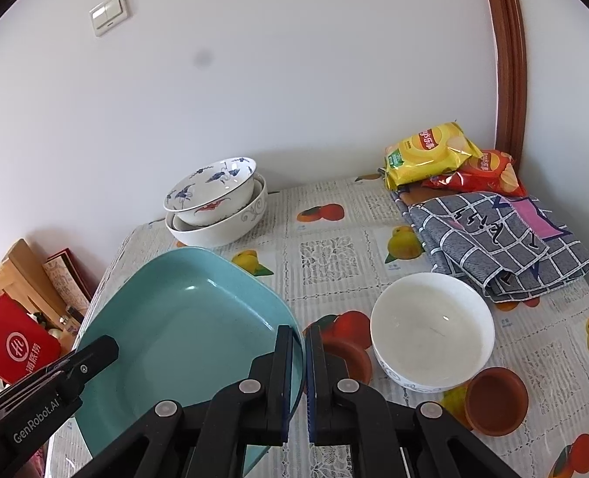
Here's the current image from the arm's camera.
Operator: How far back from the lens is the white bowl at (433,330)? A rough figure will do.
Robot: about 26 cm
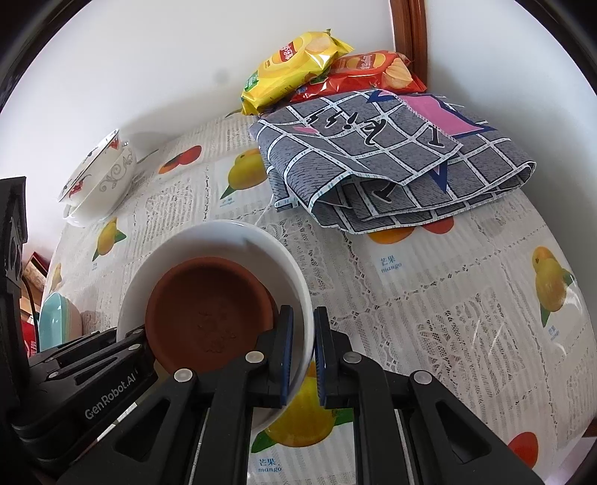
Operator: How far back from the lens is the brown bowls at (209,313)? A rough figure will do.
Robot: about 12 cm
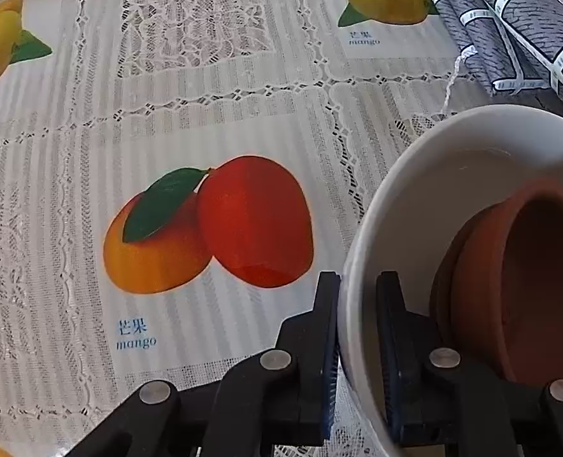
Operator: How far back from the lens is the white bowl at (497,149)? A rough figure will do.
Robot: about 11 cm
